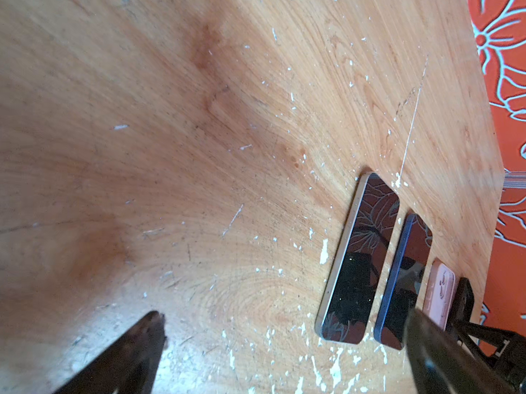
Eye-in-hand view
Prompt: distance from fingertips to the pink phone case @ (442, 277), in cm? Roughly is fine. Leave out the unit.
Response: 39

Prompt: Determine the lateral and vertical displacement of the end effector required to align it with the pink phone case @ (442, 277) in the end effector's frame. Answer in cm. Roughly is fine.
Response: 26 to the right, 21 down

